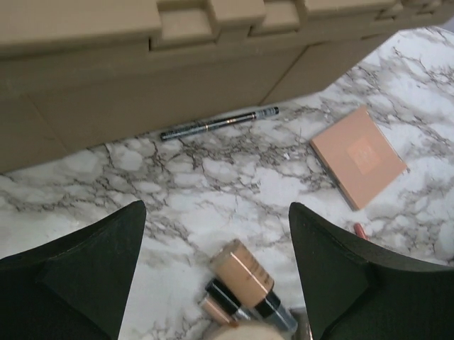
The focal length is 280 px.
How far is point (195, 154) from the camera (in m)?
0.294
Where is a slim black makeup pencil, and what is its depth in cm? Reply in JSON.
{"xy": [202, 127], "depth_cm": 29.9}
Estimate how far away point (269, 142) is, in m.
0.324
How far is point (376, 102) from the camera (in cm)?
39.4
